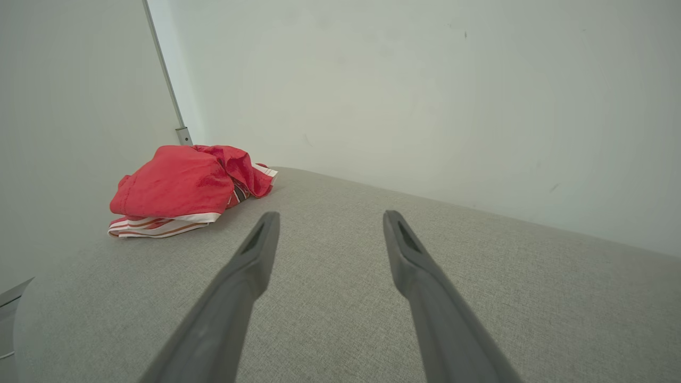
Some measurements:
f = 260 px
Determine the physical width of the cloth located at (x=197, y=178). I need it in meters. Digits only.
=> 0.121
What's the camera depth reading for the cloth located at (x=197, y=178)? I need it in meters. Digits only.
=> 0.335
